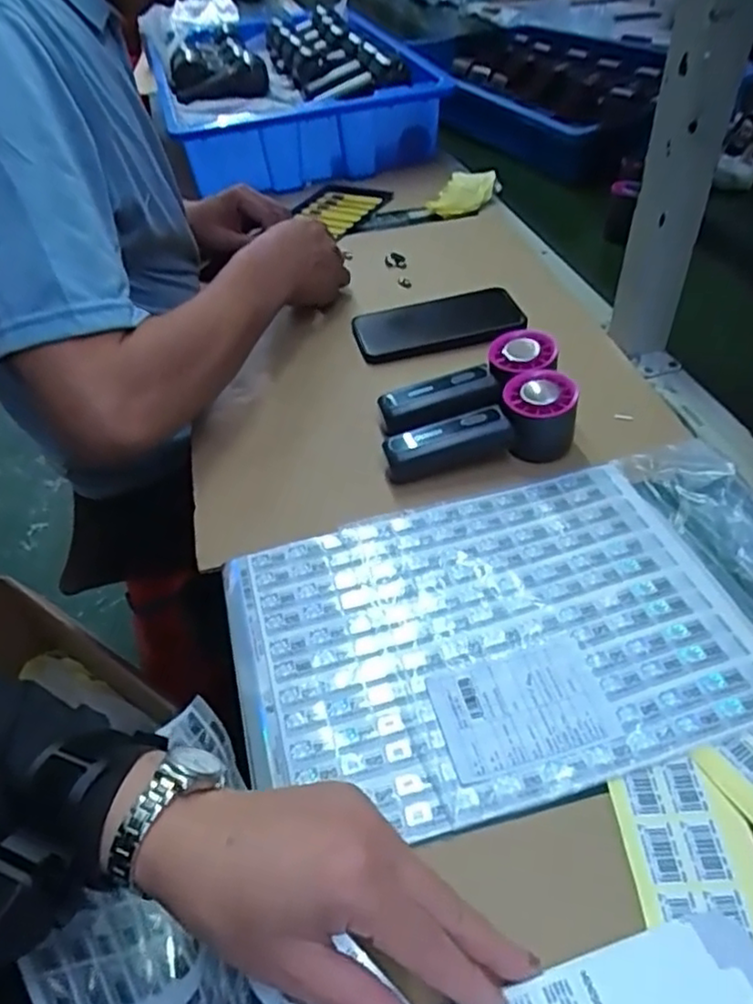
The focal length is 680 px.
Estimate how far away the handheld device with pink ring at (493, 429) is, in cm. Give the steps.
Endpoints: (384, 440), (577, 411)
Real size ≈ 15.4 cm
Apparent size = √((577 − 384)² + (440 − 411)²) = 195 px
Depth = focal length × real size ÷ apparent size = 680 × 15.4 ÷ 195 = 53.7 cm
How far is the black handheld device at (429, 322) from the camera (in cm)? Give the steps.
Endpoints: (356, 343), (521, 309)
Real size ≈ 17.0 cm
Apparent size = √((521 − 356)² + (343 − 309)²) = 168 px
Depth = focal length × real size ÷ apparent size = 680 × 17.0 ÷ 168 = 68.8 cm
